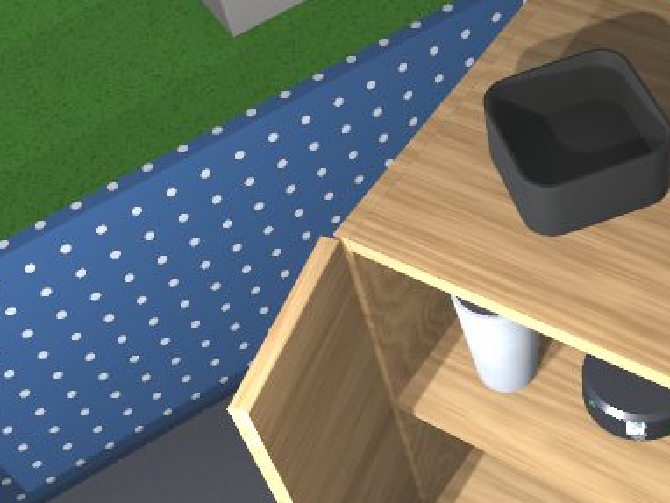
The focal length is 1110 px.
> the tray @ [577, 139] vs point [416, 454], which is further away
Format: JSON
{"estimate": "point [416, 454]"}
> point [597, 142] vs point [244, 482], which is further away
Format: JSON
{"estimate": "point [244, 482]"}
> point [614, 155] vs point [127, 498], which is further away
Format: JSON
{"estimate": "point [127, 498]"}
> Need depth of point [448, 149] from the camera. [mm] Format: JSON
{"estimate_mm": 752}
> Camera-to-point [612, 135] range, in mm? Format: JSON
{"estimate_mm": 726}
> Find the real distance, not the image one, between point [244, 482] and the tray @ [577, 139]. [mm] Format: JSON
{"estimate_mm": 531}
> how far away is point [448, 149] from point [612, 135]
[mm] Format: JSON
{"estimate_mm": 108}
